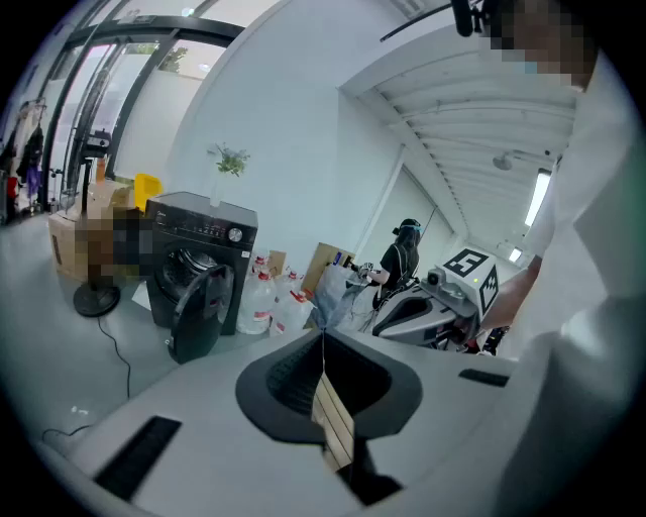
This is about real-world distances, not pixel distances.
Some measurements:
The distance of the point at column 359, row 149 from the point at column 393, row 331 is about 190 centimeters.
The distance from the camera to the point at column 386, row 172 is 178 centimeters.
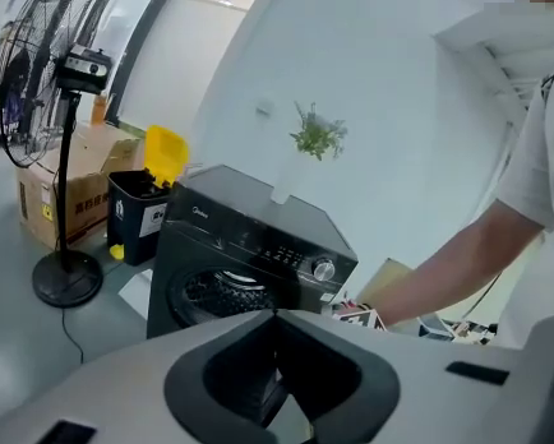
The distance of the point at column 185, row 300 from the point at column 212, row 241 is about 35 centimeters.
The distance from the camera to the point at column 264, row 155 is 116 centimeters.
